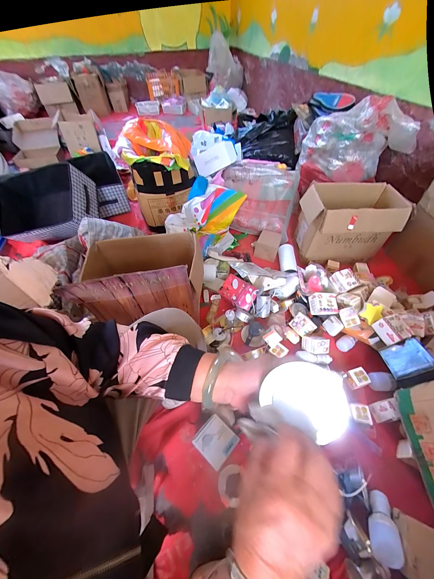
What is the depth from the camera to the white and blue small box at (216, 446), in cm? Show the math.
Edge pixels: (230, 427), (204, 458)
Real span across the line of sight ≈ 11.3 cm
Span in the image = √((230 - 204)² + (458 - 427)²) = 40 px
Focal length ≈ 220 px
Distance = focal length · real span / span in the image = 220 · 11.3 / 40 = 62.1 cm
